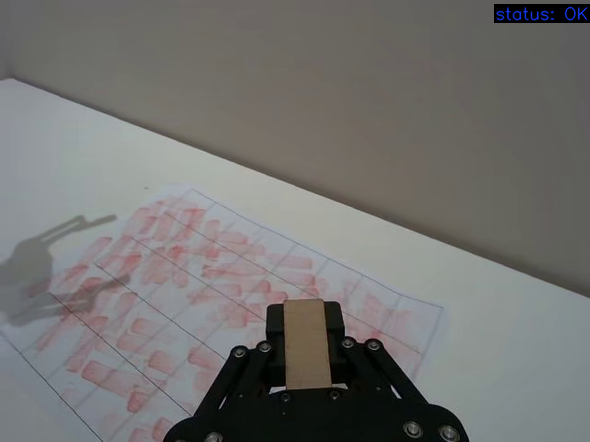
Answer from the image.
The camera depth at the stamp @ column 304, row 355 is 5.7 inches.
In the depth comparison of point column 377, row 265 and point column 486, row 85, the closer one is point column 486, row 85.
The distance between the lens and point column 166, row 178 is 15.3 inches.
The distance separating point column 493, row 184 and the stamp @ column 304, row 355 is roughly 8.0 inches.
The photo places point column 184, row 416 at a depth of 8.6 inches.
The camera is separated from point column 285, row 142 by 14.0 inches.
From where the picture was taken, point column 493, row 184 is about 10.4 inches away.
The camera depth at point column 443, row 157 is 10.8 inches.
